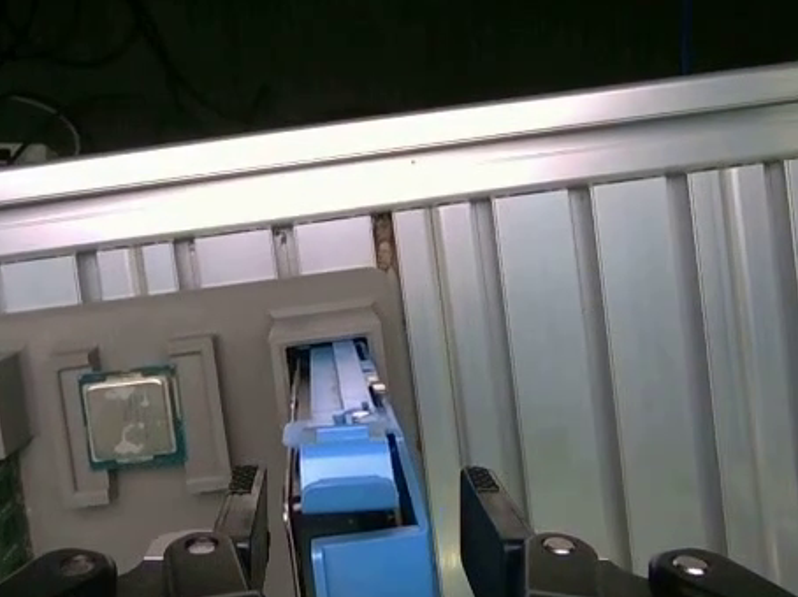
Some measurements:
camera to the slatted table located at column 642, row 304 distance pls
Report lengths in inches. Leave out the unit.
11
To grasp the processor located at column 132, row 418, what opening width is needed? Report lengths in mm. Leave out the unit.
36
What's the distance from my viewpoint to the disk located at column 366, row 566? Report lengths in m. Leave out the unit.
0.12
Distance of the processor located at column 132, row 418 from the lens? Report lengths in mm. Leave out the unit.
261
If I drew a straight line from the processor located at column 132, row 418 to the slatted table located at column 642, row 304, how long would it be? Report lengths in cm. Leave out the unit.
21
